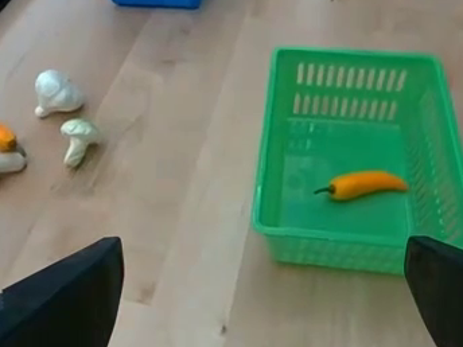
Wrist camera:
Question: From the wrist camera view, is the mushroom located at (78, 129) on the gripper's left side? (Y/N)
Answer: Y

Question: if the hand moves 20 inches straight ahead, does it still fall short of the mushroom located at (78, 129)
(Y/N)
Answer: N

